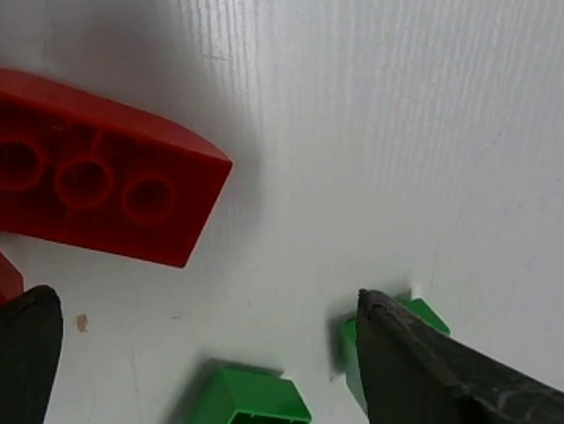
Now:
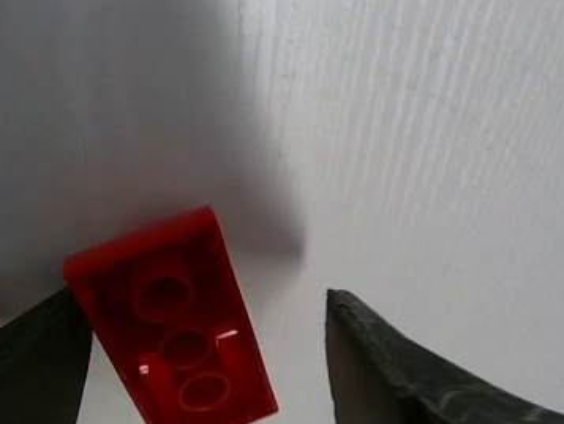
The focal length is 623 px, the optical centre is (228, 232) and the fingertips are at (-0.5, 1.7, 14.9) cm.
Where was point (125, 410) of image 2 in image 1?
[78, 252]
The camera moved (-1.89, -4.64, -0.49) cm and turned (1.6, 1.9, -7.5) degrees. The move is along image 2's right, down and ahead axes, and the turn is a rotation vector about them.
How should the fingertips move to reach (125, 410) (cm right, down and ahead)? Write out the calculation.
Same point in image 1: (78, 252)
Lens distortion: small
With the camera's turn undone = (78, 252) rotated by (-1.6, -1.9, 7.5) degrees = (53, 248)
Shift in y = 248 − 410 = -162 px
Pixels from centre = 248 − 232 = 16 px
Depth = (focal length × move down − pixels from centre × move ahead) ÷ shift = (623 × (-4.64) − 16 × (-0.49)) ÷ (-162) = (-2890.72 − (-7.84)) ÷ (-162) = -2882.88 ÷ (-162) = 17.8 cm
Right of the camera = (x − centre x) × depth ÷ focal length = (125 − 228) × 17.8 ÷ 623 = -2.9 cm
Down from the camera = (y − centre y) × depth ÷ focal length = (410 − 232) × 17.8 ÷ 623 = 5.1 cm
From the fingertips = (right, down, depth) − fingertips = (-2.9, 5.1, 17.8) − (-0.5, 1.7, 14.9) = (-2.4, 3.4, 2.9) cm
Between the fingers? no
